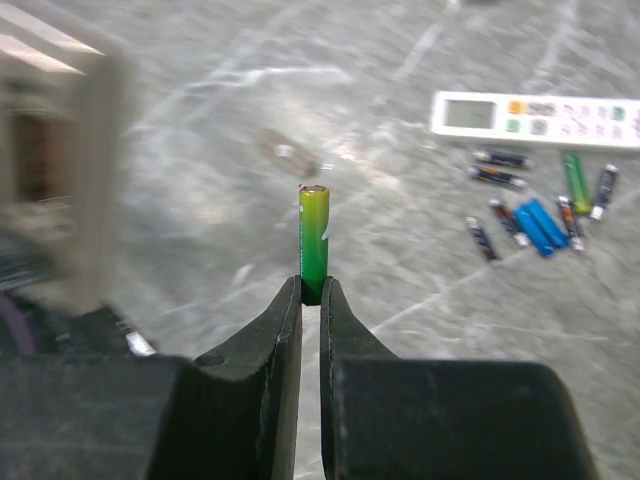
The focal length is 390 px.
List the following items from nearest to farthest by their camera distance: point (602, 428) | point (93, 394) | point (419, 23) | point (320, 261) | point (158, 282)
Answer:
1. point (93, 394)
2. point (320, 261)
3. point (602, 428)
4. point (419, 23)
5. point (158, 282)

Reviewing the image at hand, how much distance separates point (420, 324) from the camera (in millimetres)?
321

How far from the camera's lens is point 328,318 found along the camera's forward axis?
0.102 metres

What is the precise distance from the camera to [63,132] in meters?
0.132

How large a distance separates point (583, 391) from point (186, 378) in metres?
0.345

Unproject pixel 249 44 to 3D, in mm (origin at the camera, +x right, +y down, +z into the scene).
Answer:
(-74, -184, 372)

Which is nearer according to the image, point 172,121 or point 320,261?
point 320,261

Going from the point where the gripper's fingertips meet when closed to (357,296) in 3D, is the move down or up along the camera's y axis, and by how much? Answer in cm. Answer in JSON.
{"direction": "down", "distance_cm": 3.1}

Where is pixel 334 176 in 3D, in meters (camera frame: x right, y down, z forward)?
(0.006, -0.054, 0.345)

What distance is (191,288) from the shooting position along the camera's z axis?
0.369 meters

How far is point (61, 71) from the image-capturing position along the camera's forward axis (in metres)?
0.119

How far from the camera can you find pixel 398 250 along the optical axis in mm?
329

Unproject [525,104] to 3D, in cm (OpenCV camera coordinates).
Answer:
(15.0, -10.1, 29.5)

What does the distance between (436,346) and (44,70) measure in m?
0.299

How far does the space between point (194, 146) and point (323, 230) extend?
11.32 inches

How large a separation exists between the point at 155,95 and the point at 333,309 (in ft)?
1.213

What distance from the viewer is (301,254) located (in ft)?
0.452

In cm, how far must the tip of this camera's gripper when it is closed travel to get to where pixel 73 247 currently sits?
10.0

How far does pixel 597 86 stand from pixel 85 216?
0.358m

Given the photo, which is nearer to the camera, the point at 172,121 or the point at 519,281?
the point at 519,281

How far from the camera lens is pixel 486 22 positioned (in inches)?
12.80

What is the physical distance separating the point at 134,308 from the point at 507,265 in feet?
1.120

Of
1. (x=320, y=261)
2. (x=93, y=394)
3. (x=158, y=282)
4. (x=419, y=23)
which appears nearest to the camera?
(x=93, y=394)

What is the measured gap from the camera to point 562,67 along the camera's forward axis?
31.0 cm

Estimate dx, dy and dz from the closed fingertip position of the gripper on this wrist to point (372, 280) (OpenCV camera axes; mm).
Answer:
(43, 17, 183)

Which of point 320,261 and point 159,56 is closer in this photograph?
point 320,261

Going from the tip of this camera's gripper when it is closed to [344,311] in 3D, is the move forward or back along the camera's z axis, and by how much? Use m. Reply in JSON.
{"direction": "back", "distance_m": 0.043}
